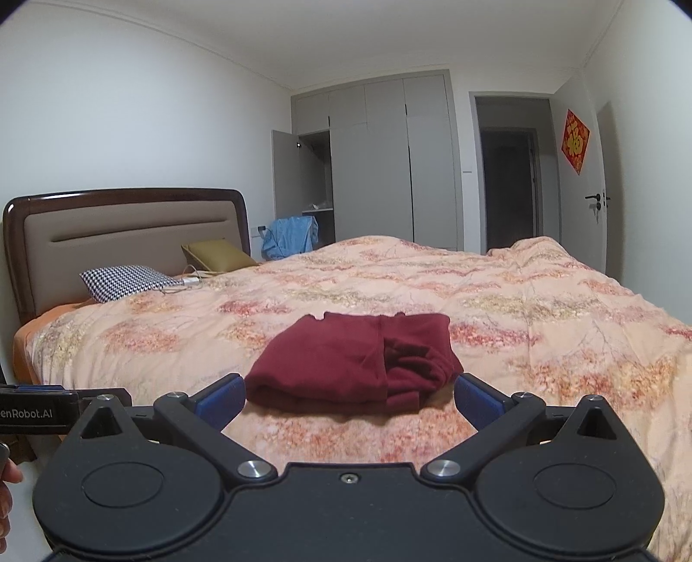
Where in the image can you see the floral-quilted bed?
(498, 302)
How far from the camera would you say pixel (588, 377) is (m)?
0.3
Quick one: depth of pixel (558, 222) (m)?
3.4
